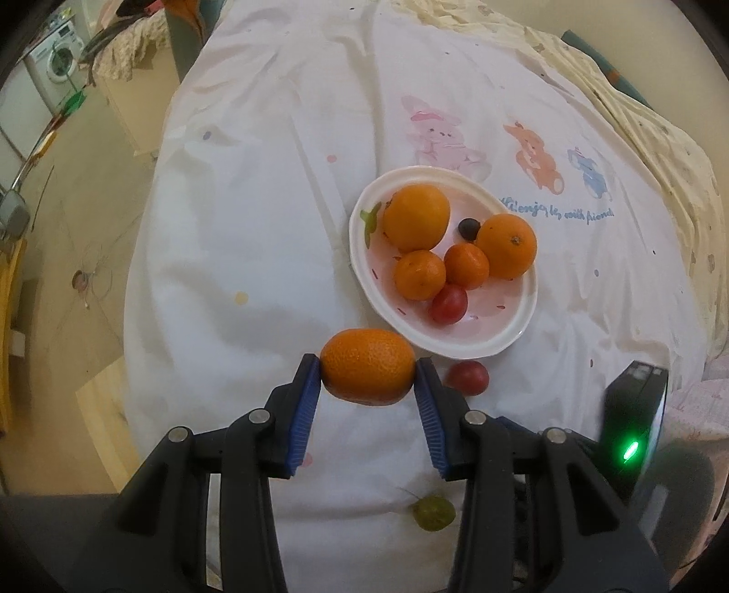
pixel x=358, y=341 depth: 114 millimeters
pixel x=449, y=316 camera range: 226 millimeters
camera proximity pixel x=368, y=471 vs pixel x=268, y=241: Pixel x=368, y=471
direct distance pixel x=384, y=412–pixel x=567, y=295: 251 millimeters
pixel x=567, y=295 z-depth: 272 millimeters
